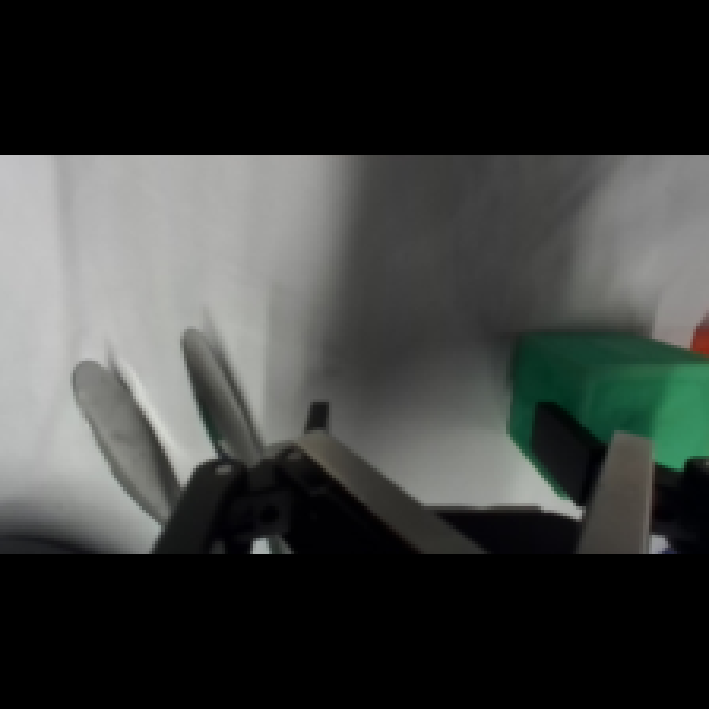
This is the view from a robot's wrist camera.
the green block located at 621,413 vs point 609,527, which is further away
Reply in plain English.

The green block located at 621,413 is further away.

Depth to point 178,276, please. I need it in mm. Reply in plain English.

Estimated at 176 mm.

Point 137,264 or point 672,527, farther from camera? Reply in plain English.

It would be point 137,264.

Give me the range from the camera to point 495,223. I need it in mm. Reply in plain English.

Estimated at 170 mm.

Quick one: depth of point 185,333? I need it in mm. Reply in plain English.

I'd say 183 mm.

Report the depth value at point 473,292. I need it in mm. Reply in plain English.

The depth is 178 mm.

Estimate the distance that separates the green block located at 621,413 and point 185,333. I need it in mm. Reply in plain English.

That's roughly 184 mm.

